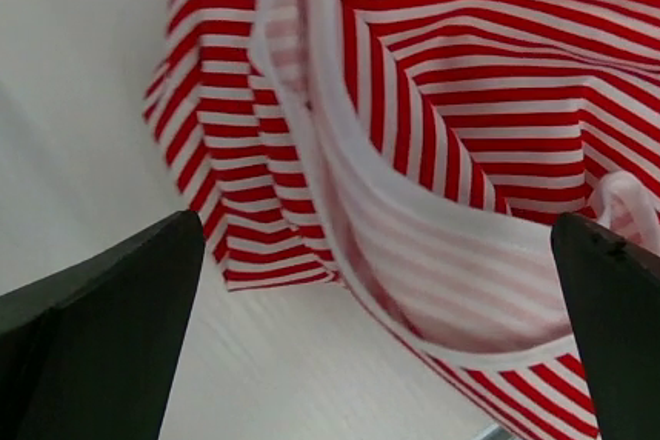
**Question:** How far is the cloth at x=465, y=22 displaced sideways from the gripper fingers?
[a] left: 3.0 centimetres [b] right: 3.0 centimetres
**Answer:** [b] right: 3.0 centimetres

**Question:** In the direction the gripper is pointing, how far off is the cloth?
[a] 97.5 centimetres [b] 22.2 centimetres [c] 10.6 centimetres [d] 46.5 centimetres
**Answer:** [c] 10.6 centimetres

